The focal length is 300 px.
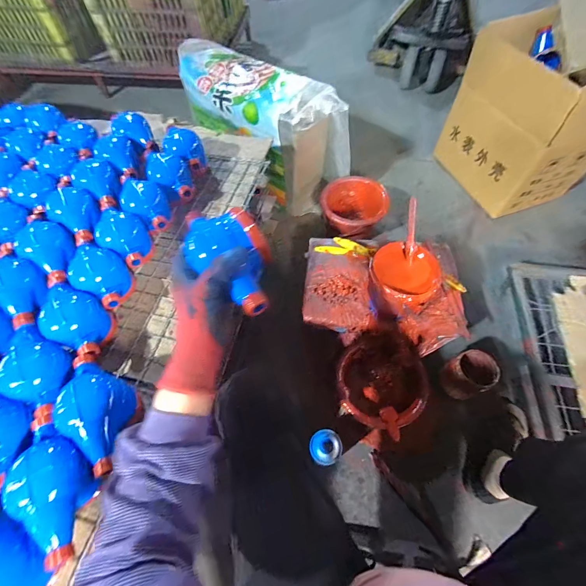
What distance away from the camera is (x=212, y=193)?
67.5 centimetres

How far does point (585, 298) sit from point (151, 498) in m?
0.988

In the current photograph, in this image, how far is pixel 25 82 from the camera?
177.3 centimetres

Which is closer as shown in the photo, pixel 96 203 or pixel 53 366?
pixel 53 366

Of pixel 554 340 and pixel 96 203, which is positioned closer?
pixel 96 203

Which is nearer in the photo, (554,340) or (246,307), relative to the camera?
(246,307)

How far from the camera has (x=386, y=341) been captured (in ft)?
2.523

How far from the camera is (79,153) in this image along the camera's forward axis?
672mm

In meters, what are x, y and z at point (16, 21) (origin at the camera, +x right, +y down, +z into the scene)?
(-1.321, -1.295, 1.443)

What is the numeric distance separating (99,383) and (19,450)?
0.386ft

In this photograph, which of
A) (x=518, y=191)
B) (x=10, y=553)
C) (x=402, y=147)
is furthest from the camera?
(x=402, y=147)

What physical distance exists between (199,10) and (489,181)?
4.402 ft

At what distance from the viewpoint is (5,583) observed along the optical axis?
0.301 meters

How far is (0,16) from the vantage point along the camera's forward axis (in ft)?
4.770

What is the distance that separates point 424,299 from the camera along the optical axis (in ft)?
1.998

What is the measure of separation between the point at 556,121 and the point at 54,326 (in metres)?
1.129

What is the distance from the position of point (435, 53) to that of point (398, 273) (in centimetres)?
119.2

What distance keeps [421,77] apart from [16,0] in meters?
1.851

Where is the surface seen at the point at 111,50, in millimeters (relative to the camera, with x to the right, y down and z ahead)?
(-856, -1143, 1423)

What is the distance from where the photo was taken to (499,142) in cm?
90.0

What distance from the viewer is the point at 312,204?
1.117m

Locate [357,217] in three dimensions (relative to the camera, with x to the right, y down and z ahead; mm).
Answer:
(230, -269, 1074)

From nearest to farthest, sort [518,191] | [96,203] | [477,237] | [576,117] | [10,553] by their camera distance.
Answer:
[10,553] < [96,203] < [576,117] < [518,191] < [477,237]
